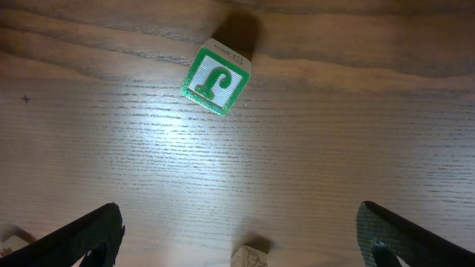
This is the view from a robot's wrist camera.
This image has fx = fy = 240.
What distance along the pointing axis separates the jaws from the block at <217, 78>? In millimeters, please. The axial distance from the jaws to the block at <217, 78> is 57 millimeters.
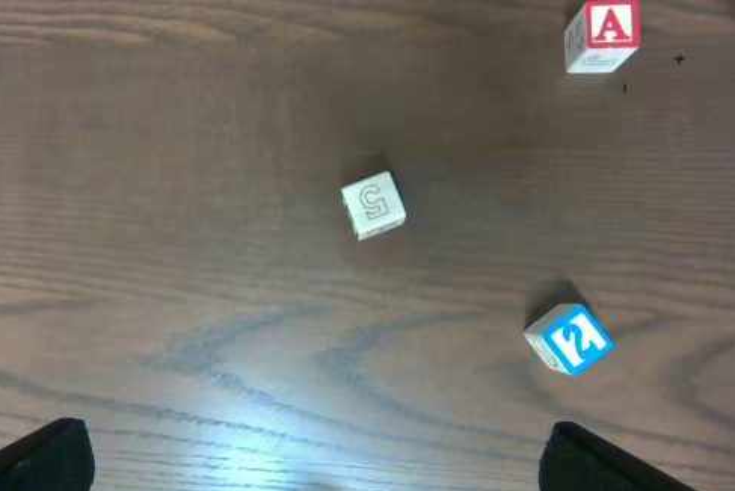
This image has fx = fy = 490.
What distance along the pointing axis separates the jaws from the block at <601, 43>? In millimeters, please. The axial distance from the jaws to the block at <601, 43> is 242 millimeters.
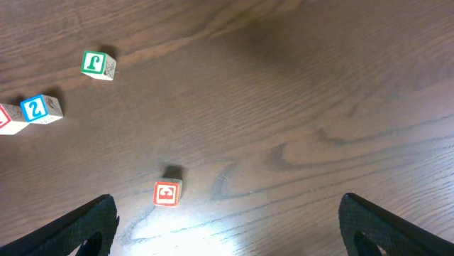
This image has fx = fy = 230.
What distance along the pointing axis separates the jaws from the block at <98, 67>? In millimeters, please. The axial distance from the jaws to the block at <98, 67> is 233 millimeters.
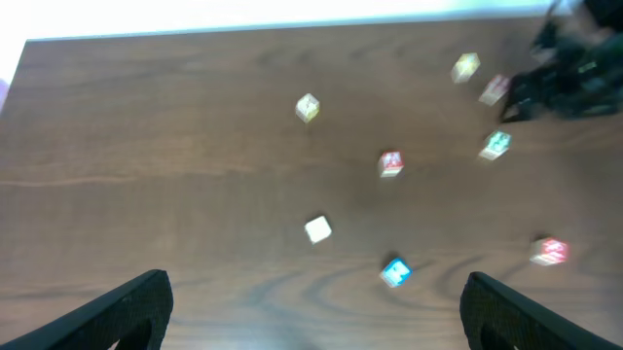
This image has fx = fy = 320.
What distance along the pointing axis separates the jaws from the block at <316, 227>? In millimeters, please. The axial distance from the jaws to the block at <316, 227> is 346 millimeters.
